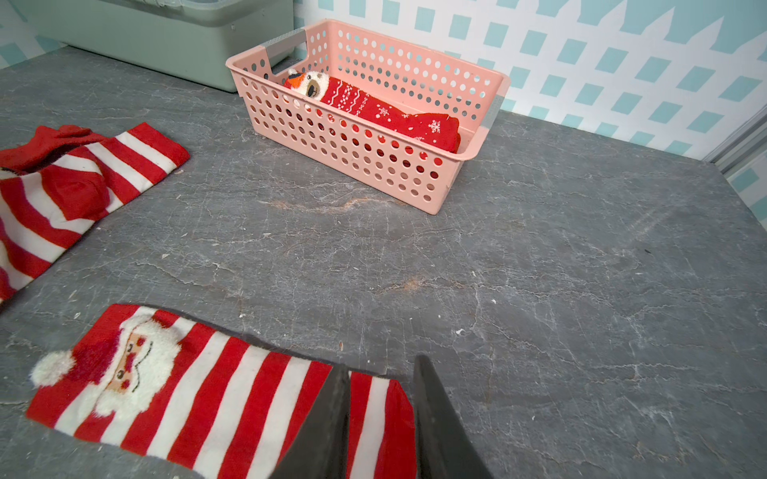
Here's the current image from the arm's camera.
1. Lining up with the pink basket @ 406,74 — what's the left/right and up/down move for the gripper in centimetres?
right by 4.1 centimetres; up by 10.7 centimetres
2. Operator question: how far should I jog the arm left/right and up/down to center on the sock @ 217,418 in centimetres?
left by 10.7 centimetres; down by 9.4 centimetres
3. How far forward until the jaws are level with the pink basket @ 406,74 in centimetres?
42.2 centimetres
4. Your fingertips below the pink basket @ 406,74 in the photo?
yes
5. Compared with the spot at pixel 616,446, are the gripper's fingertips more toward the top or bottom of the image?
top
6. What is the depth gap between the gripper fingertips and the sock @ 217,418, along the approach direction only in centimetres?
4.4 centimetres
